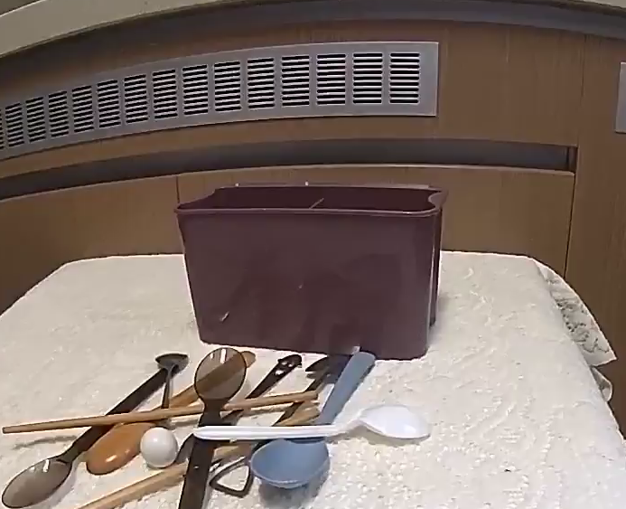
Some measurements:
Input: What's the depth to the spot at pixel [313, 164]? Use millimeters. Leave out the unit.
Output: 608
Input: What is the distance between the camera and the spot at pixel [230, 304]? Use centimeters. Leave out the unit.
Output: 40.8
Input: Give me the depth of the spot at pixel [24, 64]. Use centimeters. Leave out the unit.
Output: 62.0
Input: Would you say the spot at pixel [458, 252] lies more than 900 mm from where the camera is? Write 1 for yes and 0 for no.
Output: 0
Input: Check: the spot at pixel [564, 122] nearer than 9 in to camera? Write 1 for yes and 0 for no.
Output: 0
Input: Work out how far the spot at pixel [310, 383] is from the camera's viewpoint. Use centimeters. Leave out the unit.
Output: 34.9
